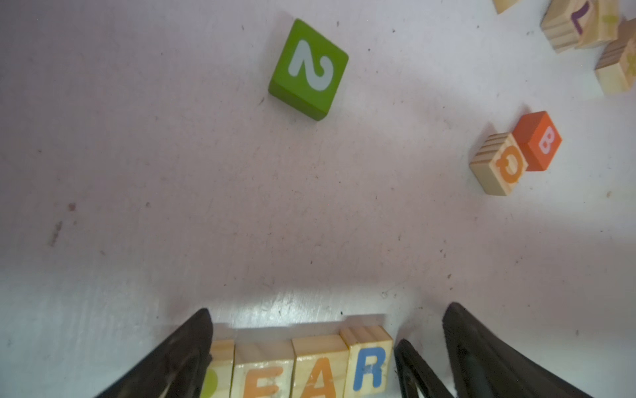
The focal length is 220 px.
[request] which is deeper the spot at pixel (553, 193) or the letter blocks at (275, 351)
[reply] The spot at pixel (553, 193)
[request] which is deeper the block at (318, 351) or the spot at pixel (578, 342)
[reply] The spot at pixel (578, 342)
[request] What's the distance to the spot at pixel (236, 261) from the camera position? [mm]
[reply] ~112 mm
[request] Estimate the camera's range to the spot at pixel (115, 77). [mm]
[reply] ~91 mm
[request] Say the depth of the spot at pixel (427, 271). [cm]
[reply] ~15.4 cm
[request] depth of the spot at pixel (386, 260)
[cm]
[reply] ~14.2 cm
